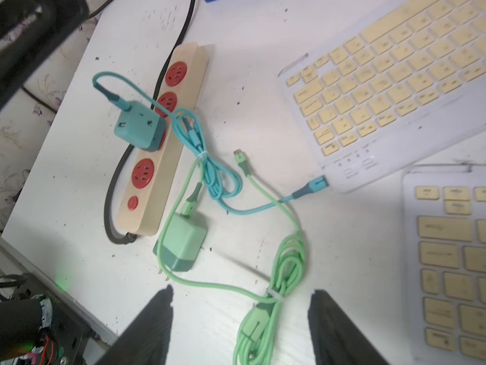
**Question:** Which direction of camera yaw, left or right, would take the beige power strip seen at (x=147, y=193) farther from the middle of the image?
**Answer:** right

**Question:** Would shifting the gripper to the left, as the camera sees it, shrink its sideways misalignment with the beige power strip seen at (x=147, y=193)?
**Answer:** yes

